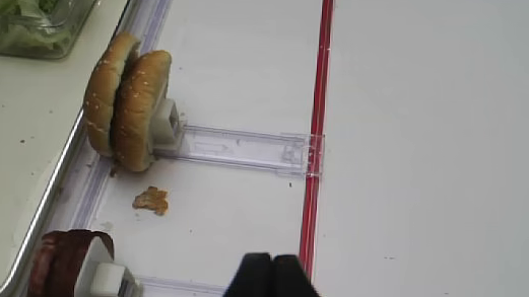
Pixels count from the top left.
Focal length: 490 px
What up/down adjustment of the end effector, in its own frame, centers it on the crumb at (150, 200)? down 67 mm
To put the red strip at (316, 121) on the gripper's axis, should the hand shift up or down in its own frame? down
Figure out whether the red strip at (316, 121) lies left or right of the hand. right
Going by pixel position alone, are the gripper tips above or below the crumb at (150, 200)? below
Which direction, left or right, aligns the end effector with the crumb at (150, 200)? left
